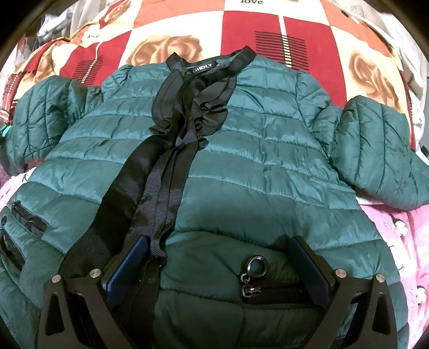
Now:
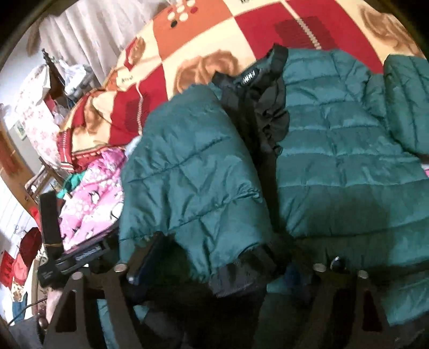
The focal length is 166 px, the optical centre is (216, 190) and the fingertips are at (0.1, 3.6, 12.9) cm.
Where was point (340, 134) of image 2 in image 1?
[275, 146]
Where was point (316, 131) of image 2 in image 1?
[250, 136]
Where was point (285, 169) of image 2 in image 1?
[204, 162]
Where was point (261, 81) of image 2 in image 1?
[212, 74]
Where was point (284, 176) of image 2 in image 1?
[200, 168]
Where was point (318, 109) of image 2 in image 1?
[259, 117]
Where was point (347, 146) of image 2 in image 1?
[278, 159]
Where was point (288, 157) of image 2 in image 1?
[211, 152]
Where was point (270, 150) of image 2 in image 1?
[194, 140]
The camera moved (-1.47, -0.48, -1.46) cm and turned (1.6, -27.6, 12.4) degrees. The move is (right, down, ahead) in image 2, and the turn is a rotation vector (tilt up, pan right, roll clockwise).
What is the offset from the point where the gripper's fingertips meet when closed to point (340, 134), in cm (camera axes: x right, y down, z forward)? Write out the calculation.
In image 1: (275, 146)
Lens distortion: too large to triangulate
Estimated depth ≈ 15.5 cm
Right of the camera ≈ 15.5 cm
Down from the camera ≈ -7.0 cm
From the fingertips = (right, down, depth) − fingertips = (15.5, -7.0, 15.5) − (0.1, 3.6, 12.9) = (15.4, -10.6, 2.6) cm
Between the fingers? no
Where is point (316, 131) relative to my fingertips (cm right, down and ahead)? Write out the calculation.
In image 1: (250, 136)
Lens distortion: too large to triangulate
Estimated depth ≈ 17.6 cm
Right of the camera ≈ 13.0 cm
Down from the camera ≈ -7.6 cm
From the fingertips = (right, down, depth) − fingertips = (13.0, -7.6, 17.6) − (0.1, 3.6, 12.9) = (12.9, -11.2, 4.7) cm
Between the fingers? no
